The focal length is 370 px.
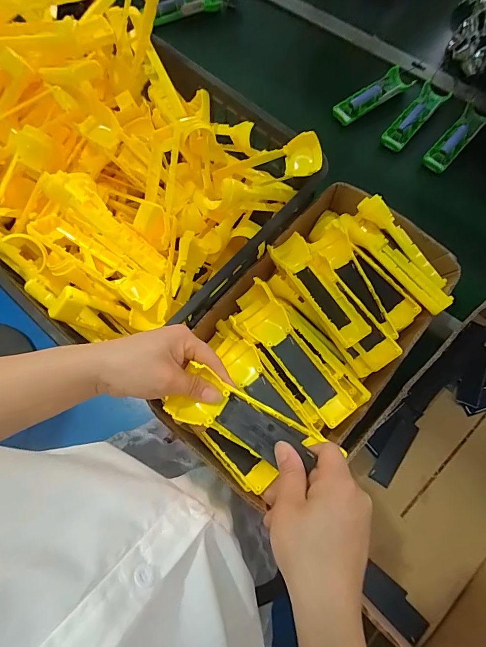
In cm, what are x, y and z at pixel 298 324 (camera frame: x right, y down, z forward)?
(7.0, 0.2, 47.2)

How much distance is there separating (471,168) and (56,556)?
2.662 ft

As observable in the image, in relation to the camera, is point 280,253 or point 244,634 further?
point 280,253

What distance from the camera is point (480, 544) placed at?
18.65 inches

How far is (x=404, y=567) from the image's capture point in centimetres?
46.1

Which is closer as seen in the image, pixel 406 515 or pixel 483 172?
pixel 406 515

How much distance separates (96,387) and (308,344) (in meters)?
0.255

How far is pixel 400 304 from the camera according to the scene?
50.0 cm

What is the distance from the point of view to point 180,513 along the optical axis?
0.860 ft

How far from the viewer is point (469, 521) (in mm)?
484

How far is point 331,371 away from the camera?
45.5 centimetres

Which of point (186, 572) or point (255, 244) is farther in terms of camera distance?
point (255, 244)

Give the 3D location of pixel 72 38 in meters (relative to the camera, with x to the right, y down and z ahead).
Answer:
(-0.229, -0.385, 0.501)

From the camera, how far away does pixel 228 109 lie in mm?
551

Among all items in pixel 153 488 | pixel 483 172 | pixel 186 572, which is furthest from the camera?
pixel 483 172

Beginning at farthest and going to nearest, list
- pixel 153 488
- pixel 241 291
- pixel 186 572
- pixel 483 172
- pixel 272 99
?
pixel 272 99 > pixel 483 172 > pixel 241 291 > pixel 153 488 > pixel 186 572

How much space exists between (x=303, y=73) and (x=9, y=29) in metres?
0.603

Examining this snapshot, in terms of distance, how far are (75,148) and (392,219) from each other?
1.488 ft

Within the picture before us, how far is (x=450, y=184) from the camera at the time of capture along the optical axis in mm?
684

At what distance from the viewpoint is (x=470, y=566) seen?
0.466 meters

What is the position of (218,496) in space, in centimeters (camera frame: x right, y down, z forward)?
(-3.0, 20.8, 44.5)

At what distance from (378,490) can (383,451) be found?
5.0 cm

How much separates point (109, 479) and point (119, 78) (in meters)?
0.605
